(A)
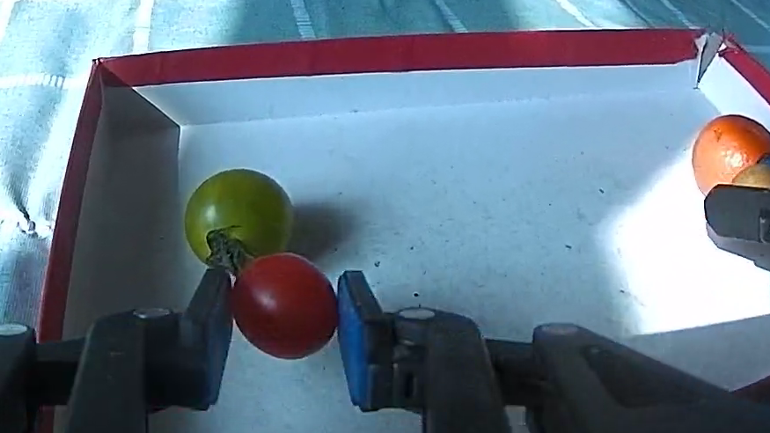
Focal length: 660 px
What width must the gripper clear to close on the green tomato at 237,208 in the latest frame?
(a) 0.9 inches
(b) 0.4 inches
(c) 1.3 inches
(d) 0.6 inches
c
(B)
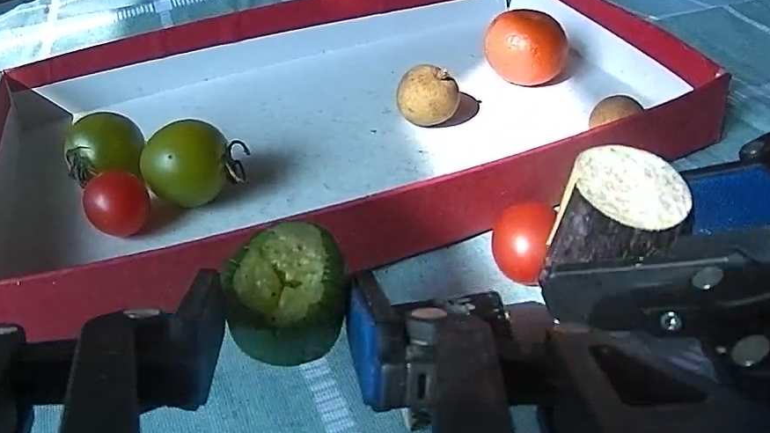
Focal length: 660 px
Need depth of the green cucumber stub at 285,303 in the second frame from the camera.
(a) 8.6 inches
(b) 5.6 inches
b
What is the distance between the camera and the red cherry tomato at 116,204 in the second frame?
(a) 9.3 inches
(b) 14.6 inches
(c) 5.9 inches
a
